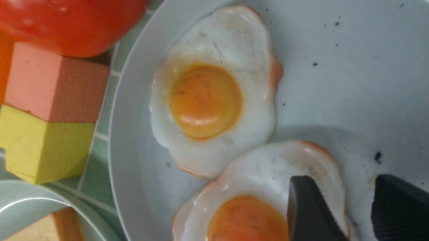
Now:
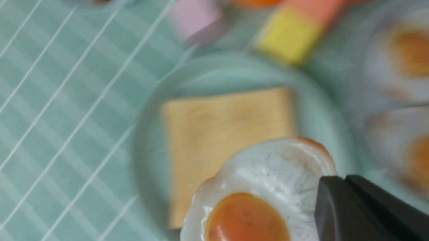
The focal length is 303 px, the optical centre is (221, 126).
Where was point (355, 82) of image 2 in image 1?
[136, 170]
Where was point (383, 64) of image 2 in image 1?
[162, 132]
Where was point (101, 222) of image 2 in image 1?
out of view
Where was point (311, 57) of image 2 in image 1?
[92, 145]
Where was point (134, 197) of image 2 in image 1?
out of view
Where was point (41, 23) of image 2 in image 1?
out of view
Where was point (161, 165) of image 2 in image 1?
out of view
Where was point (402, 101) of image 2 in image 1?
[198, 177]
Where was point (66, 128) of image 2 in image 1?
out of view
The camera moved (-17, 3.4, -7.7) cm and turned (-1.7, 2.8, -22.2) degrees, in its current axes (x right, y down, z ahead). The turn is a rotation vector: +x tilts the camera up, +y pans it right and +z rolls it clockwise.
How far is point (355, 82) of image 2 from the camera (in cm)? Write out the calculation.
Match in image 1: (136, 170)
Lens distortion: small
Without the rotation = (136, 170) rotated by (1.7, -2.8, 22.2) degrees = (112, 123)
Shift in x = 112 - 355 = -243 px
Pixels from centre = 112 - 221 = -109 px
Depth = (focal length × move right - pixels from centre × move ahead) / shift = (303 × (-17) - (-109) × (-7.7)) / (-243) = (-5151 - 839.3) / (-243) = -5990.3 / (-243) = 24.7 cm
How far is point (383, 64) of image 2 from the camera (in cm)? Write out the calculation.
Match in image 1: (162, 132)
Lens distortion: small
Without the rotation = (162, 132) rotated by (1.7, -2.8, 22.2) degrees = (151, 97)
Shift in x = 151 - 383 = -232 px
Pixels from centre = 151 - 221 = -70 px
Depth = (focal length × move right - pixels from centre × move ahead) / shift = (303 × (-17) - (-70) × (-7.7)) / (-232) = (-5151 - 539) / (-232) = -5690 / (-232) = 24.5 cm
